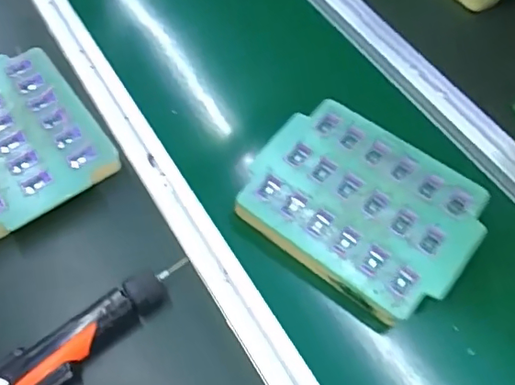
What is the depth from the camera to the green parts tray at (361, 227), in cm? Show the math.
Edges: (265, 144), (461, 274)
Real span parallel to the image plane ~ 25.0 cm
Span in pixels = sqrt((461 - 265)**2 + (274 - 144)**2) = 235 px
Focal length ~ 530 px
Depth = focal length * real span / span in pixels = 530 * 25.0 / 235 = 56.4 cm
